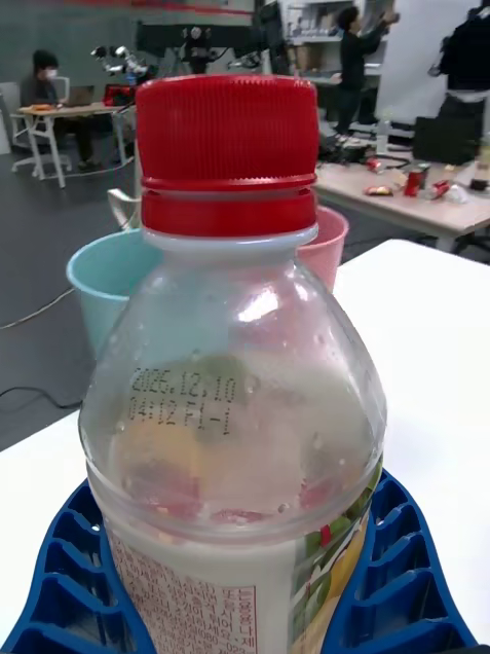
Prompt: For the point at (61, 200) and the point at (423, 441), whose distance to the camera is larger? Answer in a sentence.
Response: Looking at the point at (61, 200) and the point at (423, 441), the one further back is the point at (61, 200).

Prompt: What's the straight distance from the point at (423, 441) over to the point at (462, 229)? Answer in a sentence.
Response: A straight line from the point at (423, 441) to the point at (462, 229) would be 3.7 ft long.

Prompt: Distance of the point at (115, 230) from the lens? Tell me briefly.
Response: The point at (115, 230) sits 11.0 ft from the camera.

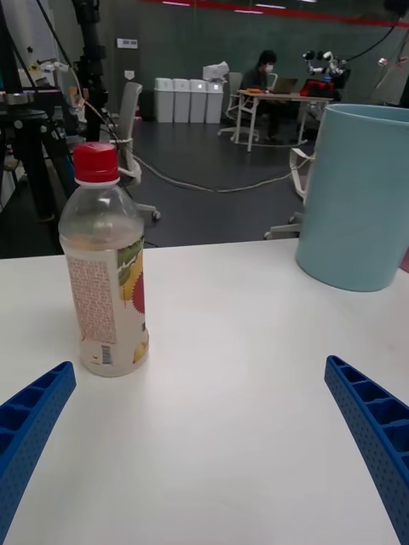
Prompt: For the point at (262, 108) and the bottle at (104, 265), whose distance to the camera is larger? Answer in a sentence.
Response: Looking at the point at (262, 108) and the bottle at (104, 265), the one further back is the point at (262, 108).

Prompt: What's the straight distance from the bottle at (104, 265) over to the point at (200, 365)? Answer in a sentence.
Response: A straight line from the bottle at (104, 265) to the point at (200, 365) would be 0.5 ft long.

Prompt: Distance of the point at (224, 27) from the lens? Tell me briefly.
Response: The point at (224, 27) sits 19.4 ft from the camera.

